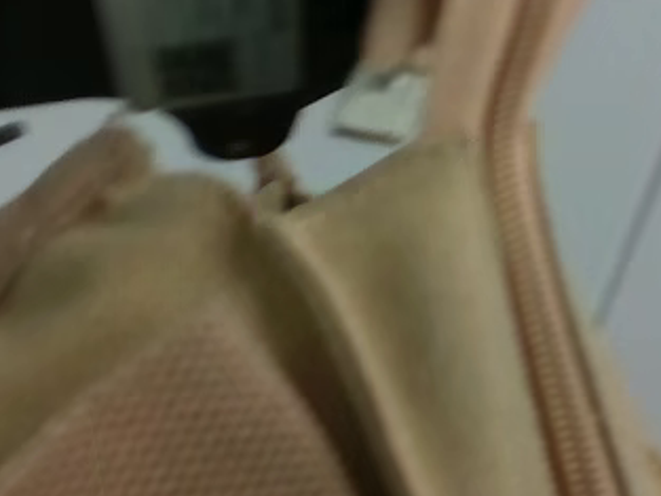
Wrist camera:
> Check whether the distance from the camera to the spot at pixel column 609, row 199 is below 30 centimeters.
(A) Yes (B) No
(B) No
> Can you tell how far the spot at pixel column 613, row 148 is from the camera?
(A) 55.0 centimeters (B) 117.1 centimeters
(A) 55.0 centimeters
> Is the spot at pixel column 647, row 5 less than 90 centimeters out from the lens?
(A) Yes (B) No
(A) Yes
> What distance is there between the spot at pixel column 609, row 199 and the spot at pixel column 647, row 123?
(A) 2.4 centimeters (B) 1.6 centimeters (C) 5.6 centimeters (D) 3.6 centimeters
(D) 3.6 centimeters
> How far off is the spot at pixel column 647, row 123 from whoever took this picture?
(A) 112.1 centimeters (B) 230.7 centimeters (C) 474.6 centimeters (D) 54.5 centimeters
(D) 54.5 centimeters
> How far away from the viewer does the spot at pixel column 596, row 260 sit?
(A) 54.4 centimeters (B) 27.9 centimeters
(A) 54.4 centimeters
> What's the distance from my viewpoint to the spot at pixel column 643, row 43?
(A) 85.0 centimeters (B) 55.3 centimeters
(B) 55.3 centimeters
